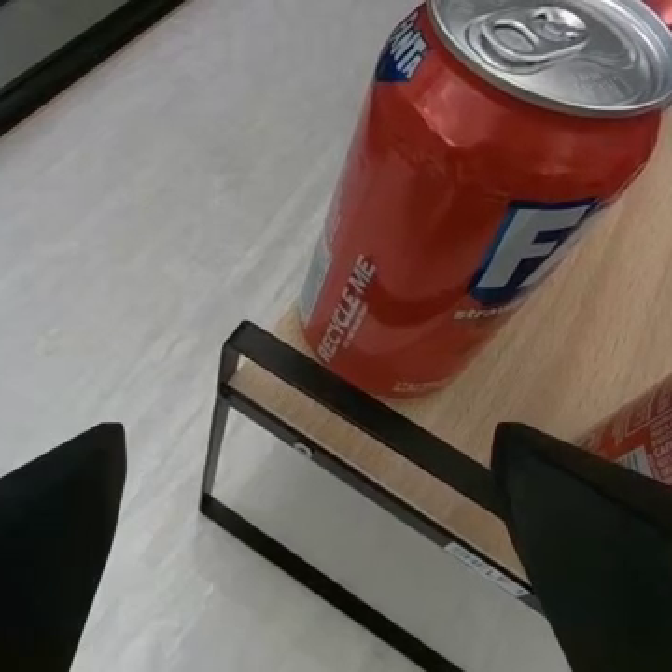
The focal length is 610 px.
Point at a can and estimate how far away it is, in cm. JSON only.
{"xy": [506, 133], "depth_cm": 11.8}
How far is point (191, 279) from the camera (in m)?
0.409
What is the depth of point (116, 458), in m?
0.102
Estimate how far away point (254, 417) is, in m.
0.215
